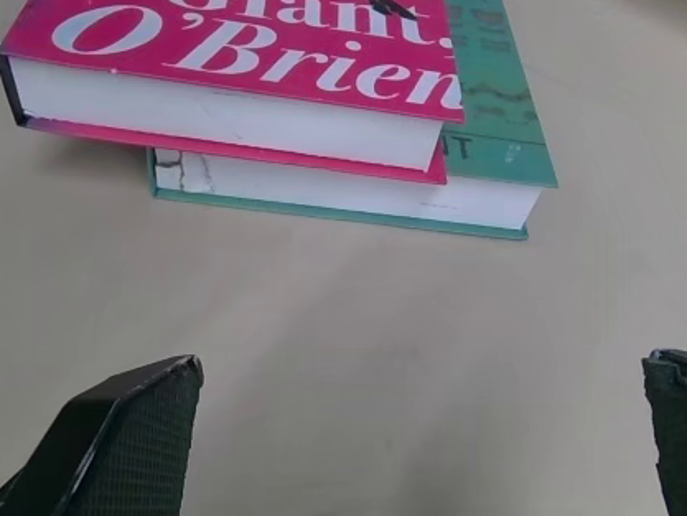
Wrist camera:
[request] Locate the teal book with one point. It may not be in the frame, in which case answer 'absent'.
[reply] 496,94
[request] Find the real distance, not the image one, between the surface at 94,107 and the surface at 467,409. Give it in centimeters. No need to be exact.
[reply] around 17 cm
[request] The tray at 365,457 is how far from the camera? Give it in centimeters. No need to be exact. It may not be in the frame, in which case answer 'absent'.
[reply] absent
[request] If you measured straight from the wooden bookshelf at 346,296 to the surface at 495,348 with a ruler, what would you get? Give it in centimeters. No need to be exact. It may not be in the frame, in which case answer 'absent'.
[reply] absent
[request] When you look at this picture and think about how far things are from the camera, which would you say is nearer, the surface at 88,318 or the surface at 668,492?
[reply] the surface at 668,492
